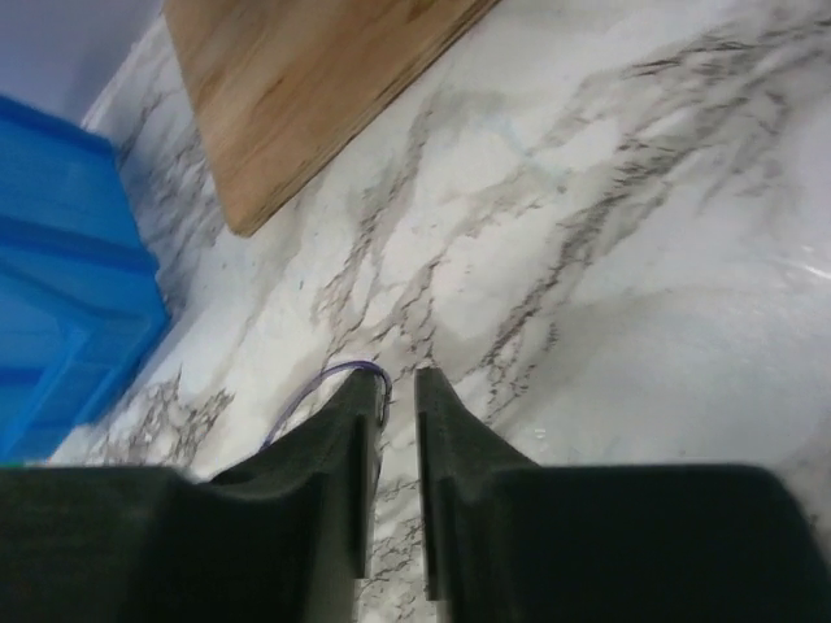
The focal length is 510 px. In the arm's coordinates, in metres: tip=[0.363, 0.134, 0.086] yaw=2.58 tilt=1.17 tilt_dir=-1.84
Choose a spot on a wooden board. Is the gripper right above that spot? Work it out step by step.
Wooden board: pixel (287, 77)
Where the gripper would land: (504, 391)
Offset right in the picture ≈ -0.113 m
Offset up in the picture ≈ 0.180 m
Picture right, in the arm's axes = (cos(yaw), sin(yaw)) = (cos(2.58), sin(2.58)) = (-0.846, 0.533)
Picture up, in the arm's axes = (-sin(yaw), cos(yaw)) = (-0.533, -0.846)
Move = offset right × picture right + offset up × picture up = -0.113 × (-0.846, 0.533) + 0.180 × (-0.533, -0.846) = (0.000, -0.213) m
New position = tip + move = (0.363, 0.134) + (0.000, -0.213) = (0.363, -0.079) m
Length of the move = √(0.000² + (-0.213)²) = 0.213 m
Lined up (within 0.02 m)? 0.213 ≥ 0.02, so no
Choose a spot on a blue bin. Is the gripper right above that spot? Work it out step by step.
Blue bin: pixel (82, 308)
Where the gripper would land: (504, 391)
Offset right in the picture ≈ -0.224 m
Offset up in the picture ≈ 0.053 m
Picture right, in the arm's axes = (cos(yaw), sin(yaw)) = (cos(2.58), sin(2.58)) = (-0.846, 0.533)
Picture up, in the arm's axes = (-sin(yaw), cos(yaw)) = (-0.533, -0.846)
Move = offset right × picture right + offset up × picture up = -0.224 × (-0.846, 0.533) + 0.053 × (-0.533, -0.846) = (0.161, -0.164) m
New position = tip + move = (0.363, 0.134) + (0.161, -0.164) = (0.524, -0.030) m
Length of the move = √(0.161² + (-0.164)²) = 0.230 m
Lined up (within 0.02 m)? 0.230 ≥ 0.02, so no
